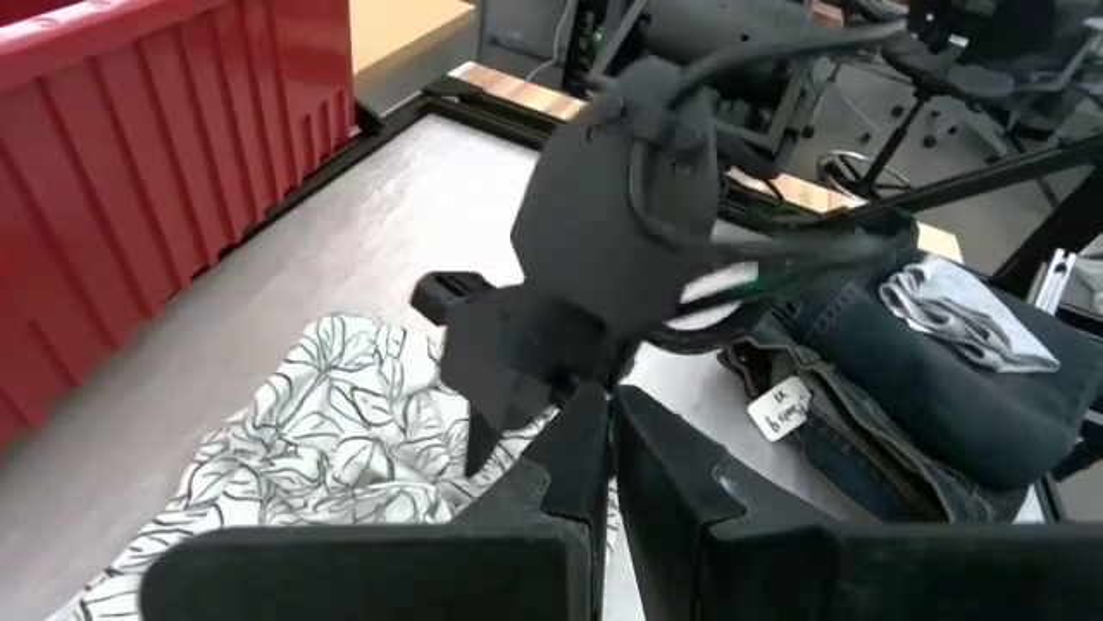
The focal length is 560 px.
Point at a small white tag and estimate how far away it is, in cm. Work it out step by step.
Position in the image: (779, 407)
Edge pixels: (757, 426), (809, 391)
Span in the image = √((809 - 757)² + (426 - 391)²) = 63 px
Real span ≈ 5.0 cm
Depth = focal length × real span / span in the image = 560 × 5.0 / 63 = 44.4 cm
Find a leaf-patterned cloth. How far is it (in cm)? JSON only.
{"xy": [338, 454], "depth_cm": 37.6}
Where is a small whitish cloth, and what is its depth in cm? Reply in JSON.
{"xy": [933, 294], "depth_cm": 51.8}
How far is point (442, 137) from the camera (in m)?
0.70
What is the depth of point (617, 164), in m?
0.18
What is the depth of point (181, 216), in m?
0.41
